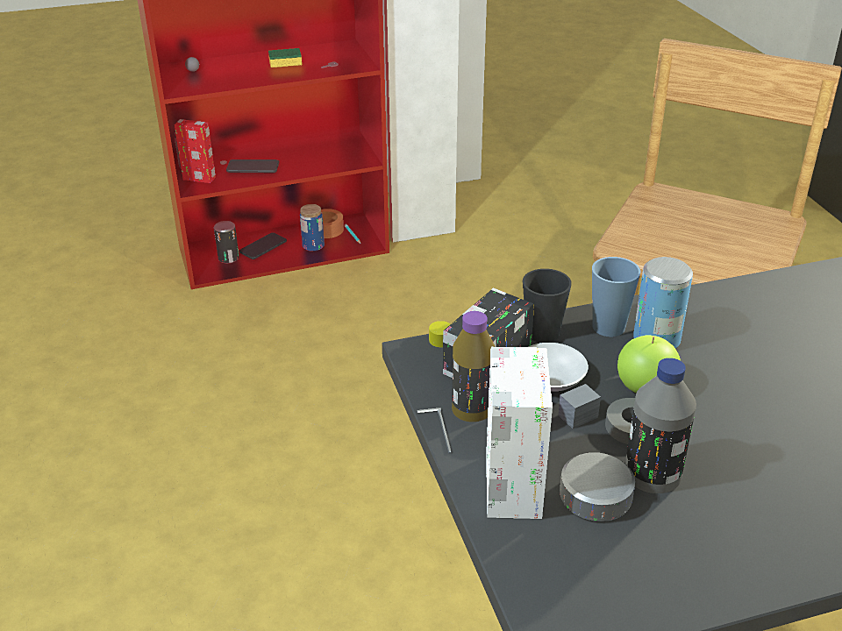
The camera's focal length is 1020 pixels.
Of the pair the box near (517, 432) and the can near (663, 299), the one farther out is the can.
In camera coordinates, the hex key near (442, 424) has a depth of 1.3 m.
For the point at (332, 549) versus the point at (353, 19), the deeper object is the point at (353, 19).
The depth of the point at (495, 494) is 1.2 m.
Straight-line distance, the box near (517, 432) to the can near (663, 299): 0.4 m.
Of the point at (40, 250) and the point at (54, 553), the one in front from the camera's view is the point at (54, 553).
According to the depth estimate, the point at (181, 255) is 3.2 m from the camera.
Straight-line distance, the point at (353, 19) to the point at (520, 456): 2.2 m.
